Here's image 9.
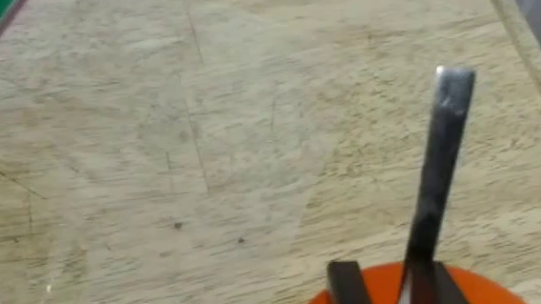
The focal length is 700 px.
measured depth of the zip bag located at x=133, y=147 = 28.4cm.
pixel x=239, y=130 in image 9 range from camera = 29.2cm.
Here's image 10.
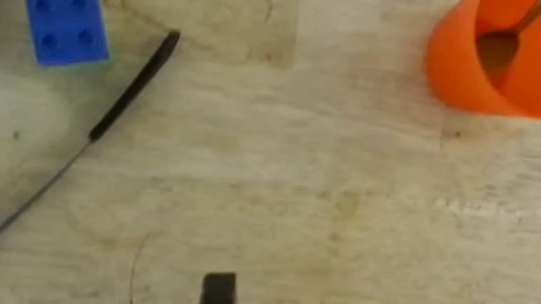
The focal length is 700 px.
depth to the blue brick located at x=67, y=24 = 32.1cm.
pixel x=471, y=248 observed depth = 39.2cm.
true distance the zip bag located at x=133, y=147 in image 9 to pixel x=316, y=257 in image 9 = 8.7cm.
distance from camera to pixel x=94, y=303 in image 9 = 24.7cm.
